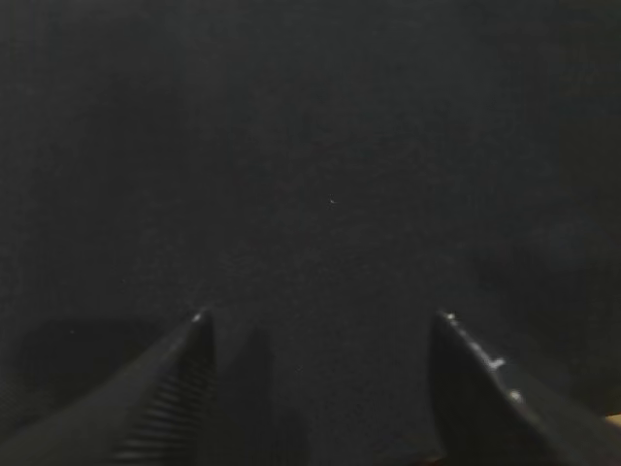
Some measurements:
What's the z-distance of the point at x=107, y=353 from the camera?
About 0.268 m

What's the z-distance of the point at x=581, y=316 from the camera?
About 0.301 m

What's the z-distance of the point at x=205, y=52 from the camera?
About 0.394 m

What's the z-distance of the point at x=375, y=222 from the camera?
About 0.321 m

What's the z-distance of the point at x=221, y=363 from the camera?
About 0.270 m

What's the z-distance of the point at x=245, y=316 from the camera?
About 0.284 m

Depth estimate for the point at x=262, y=249, please.
About 0.306 m

